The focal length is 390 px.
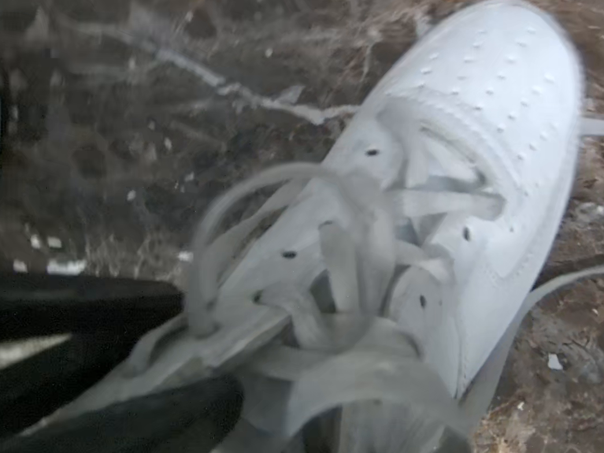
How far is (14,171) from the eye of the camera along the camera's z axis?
222 mm

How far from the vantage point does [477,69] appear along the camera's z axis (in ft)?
0.496

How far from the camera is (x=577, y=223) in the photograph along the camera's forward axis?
166mm

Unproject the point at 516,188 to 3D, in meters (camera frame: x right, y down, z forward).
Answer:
(0.080, -0.013, 0.134)

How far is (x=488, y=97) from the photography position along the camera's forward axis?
0.476 ft

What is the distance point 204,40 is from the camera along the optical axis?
8.46 inches

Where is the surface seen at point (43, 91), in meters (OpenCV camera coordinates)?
(-0.128, -0.064, 0.226)

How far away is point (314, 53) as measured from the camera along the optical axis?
203 millimetres

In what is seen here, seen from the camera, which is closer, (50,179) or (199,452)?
(199,452)

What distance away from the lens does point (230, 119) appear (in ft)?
0.675

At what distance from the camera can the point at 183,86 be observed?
0.699 feet

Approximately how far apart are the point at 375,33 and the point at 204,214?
12.1cm

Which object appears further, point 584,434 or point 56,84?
point 56,84

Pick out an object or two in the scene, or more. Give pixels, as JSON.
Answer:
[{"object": "tongue", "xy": [353, 449]}]

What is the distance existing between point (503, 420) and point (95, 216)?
213 millimetres

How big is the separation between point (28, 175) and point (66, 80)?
4.9cm

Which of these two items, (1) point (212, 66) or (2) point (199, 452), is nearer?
(2) point (199, 452)

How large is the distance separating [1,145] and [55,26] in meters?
0.064
